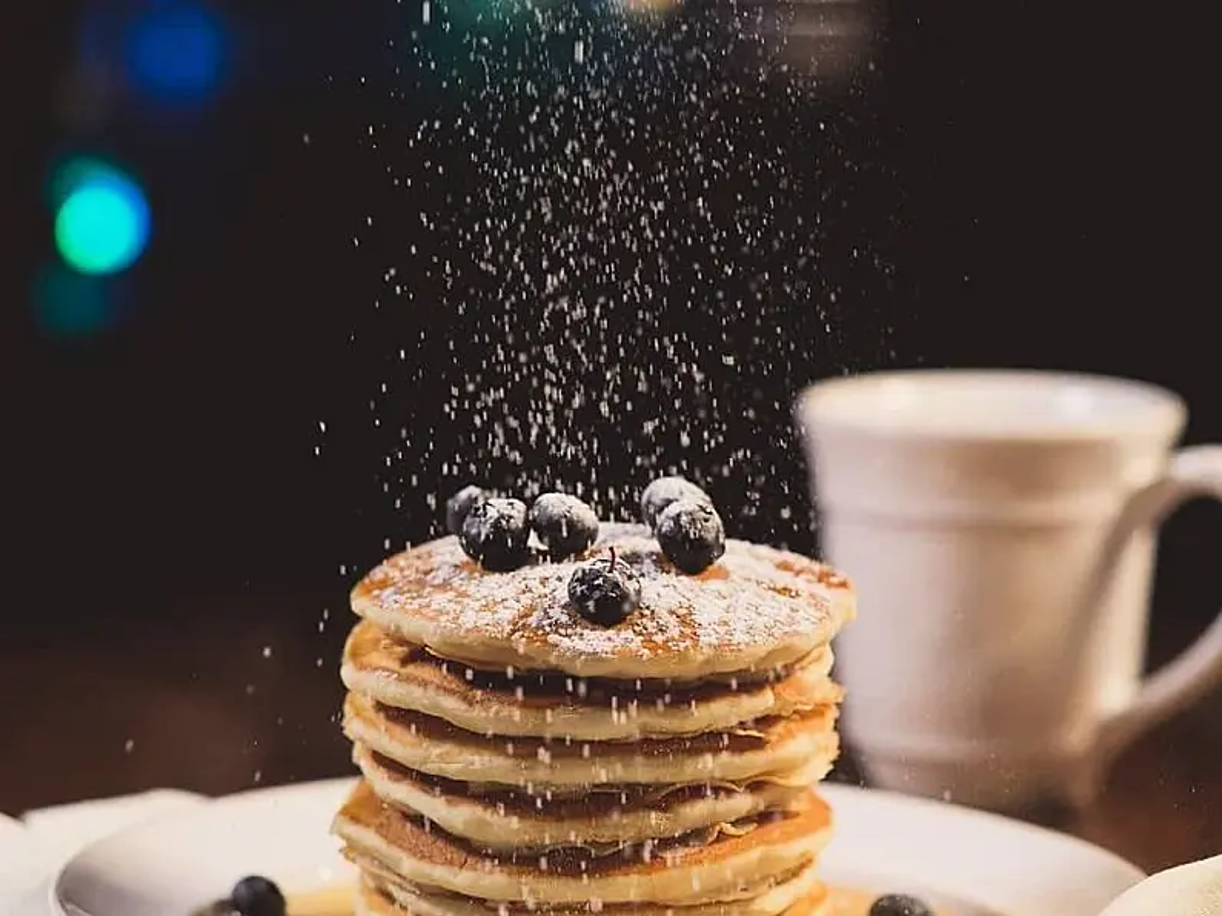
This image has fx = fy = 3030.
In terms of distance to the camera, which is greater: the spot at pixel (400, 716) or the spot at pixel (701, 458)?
That's the spot at pixel (701, 458).
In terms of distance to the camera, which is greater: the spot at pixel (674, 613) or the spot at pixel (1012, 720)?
That's the spot at pixel (1012, 720).
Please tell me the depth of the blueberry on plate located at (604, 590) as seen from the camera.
Somewhere near 630 millimetres.
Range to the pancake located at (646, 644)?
It's about 626 millimetres away.
